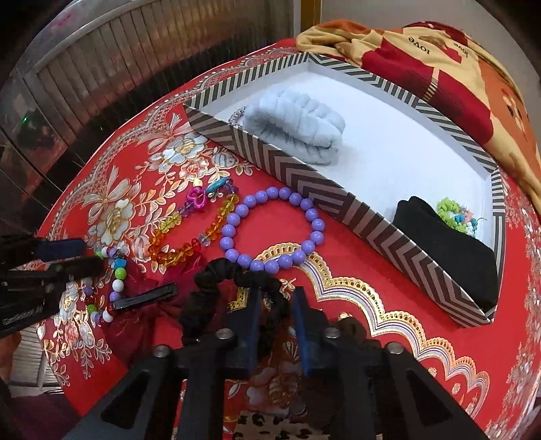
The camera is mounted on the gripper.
(1) What's the camera depth reading for the black cloth at [439, 234]? I need it in inches.
Solution: Maybe 4.4 inches.
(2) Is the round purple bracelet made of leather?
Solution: No, the purple bracelet is made of beads.
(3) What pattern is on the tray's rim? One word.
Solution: Striped
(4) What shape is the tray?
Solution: Rectangular
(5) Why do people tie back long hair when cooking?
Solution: It keeps hair out of the food and away from flames.
(6) Distance from camera: which is greater, the pale blue scrunchie at [297, 125] or point [388, 120]?
Solution: point [388, 120]
(7) So how far away from us is the striped tray at [338, 200] in this picture? I need it in inches.
Solution: Estimated at 4.9 inches.
(8) What's the distance to the black scrunchie at [209, 278] from the camera position? I need it in inches.
Solution: Maybe 4.4 inches.
